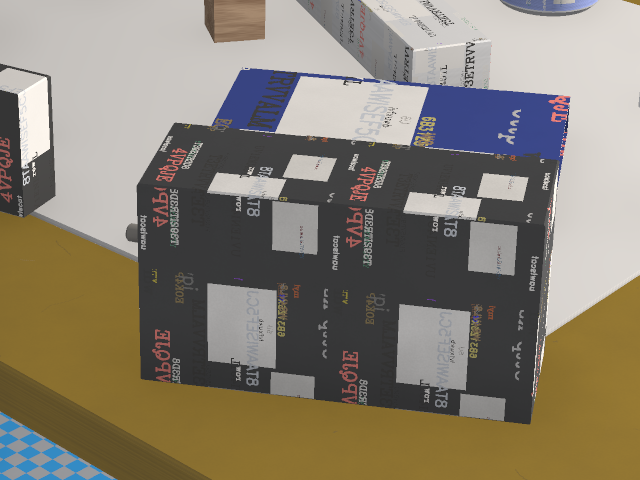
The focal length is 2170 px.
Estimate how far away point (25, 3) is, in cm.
131.5
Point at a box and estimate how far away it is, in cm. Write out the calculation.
Position in the image: (346, 270)
Endpoints: (138, 252), (548, 292)
Apparent span = √((548 - 138)² + (292 - 252)²) = 412 px
Physical span ≈ 17.3 cm
Distance from the camera = focal length · physical span / apparent span = 2170 · 17.3 / 412 = 91.1 cm
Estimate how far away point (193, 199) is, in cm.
89.3
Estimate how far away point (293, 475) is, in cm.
87.6
